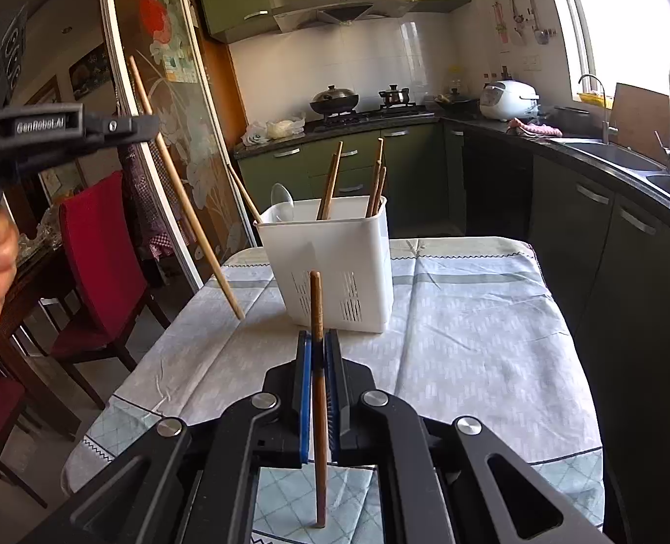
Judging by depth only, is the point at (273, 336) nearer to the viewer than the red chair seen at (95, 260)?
Yes.
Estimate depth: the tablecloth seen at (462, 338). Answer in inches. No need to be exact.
Relative to the camera, the tablecloth seen at (462, 338) sits at a depth of 13 in.
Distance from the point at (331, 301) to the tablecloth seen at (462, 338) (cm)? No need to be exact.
The 3D distance between the tablecloth seen at (462, 338) and the point at (331, 301) comes to 16 cm.
